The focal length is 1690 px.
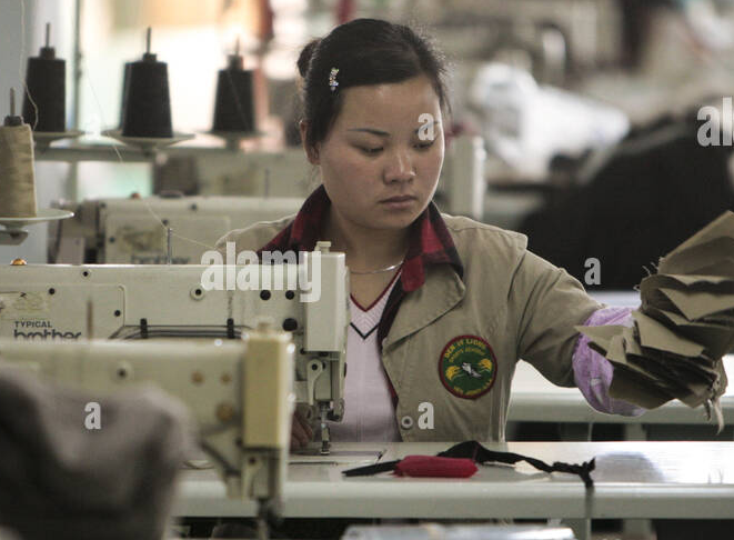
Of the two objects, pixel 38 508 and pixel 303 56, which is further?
pixel 303 56

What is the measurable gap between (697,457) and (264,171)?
7.40 feet

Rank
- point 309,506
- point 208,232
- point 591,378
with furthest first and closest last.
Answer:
1. point 208,232
2. point 591,378
3. point 309,506

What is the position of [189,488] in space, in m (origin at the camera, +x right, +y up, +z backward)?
(-0.26, -0.32, -2.43)

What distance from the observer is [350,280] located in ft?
10.1

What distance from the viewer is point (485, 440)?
298 cm

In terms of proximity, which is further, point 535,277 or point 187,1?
point 187,1

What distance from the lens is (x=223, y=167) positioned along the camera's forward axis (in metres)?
4.92

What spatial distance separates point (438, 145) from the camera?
3.01 meters

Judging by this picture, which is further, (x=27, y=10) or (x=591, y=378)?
(x=27, y=10)

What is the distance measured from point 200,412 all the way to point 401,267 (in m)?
1.10

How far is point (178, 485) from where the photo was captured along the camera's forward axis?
164cm

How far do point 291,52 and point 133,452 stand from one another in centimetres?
534

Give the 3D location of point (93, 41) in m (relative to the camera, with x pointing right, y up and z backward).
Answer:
(-1.09, 0.91, -6.68)

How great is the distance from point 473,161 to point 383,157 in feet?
6.76

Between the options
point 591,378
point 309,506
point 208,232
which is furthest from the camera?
point 208,232

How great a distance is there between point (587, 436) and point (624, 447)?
83 cm

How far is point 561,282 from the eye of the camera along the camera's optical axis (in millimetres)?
3090

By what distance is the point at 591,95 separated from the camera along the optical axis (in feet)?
25.0

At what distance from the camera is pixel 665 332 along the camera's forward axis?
8.42ft

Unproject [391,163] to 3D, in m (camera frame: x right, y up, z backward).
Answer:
(0.04, 0.19, -2.99)

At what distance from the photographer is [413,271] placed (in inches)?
120

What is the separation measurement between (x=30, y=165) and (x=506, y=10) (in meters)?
4.77
